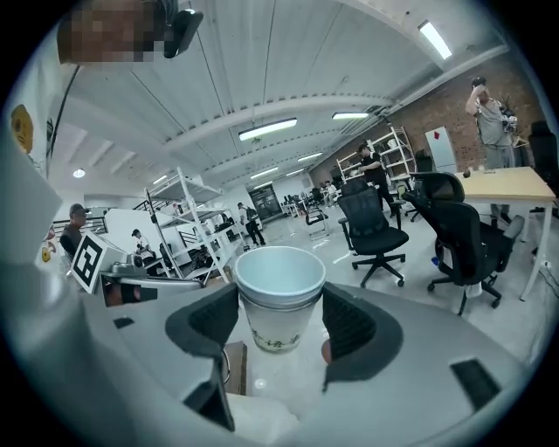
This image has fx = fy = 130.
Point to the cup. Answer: (x=279, y=301)
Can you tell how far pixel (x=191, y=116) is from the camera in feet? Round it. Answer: About 5 feet.
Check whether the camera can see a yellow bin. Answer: No.
